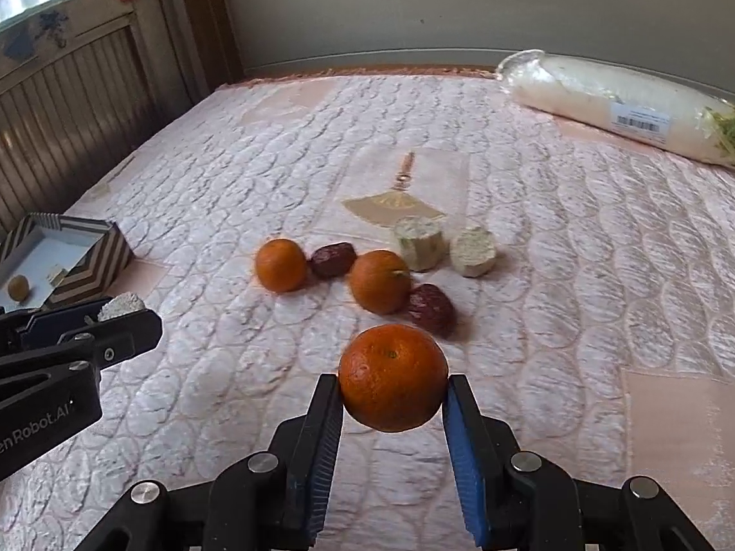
How wide is the orange near (394, 371), for grasping purposes? Round it.
=> 0.03 metres
In this picture, how far from the camera is the orange near (394, 371)? Round it.
=> 0.11 metres
